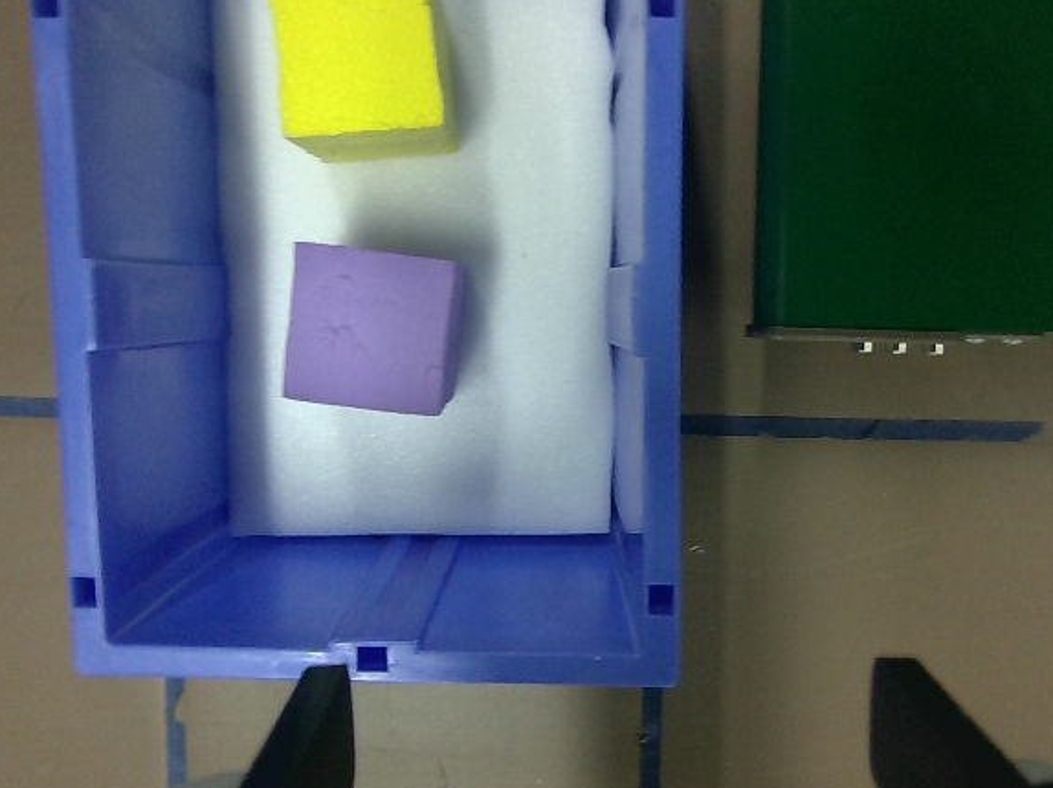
Input: The purple block at (373, 343) less wide than 110 millimeters? (yes/no)
Output: Yes
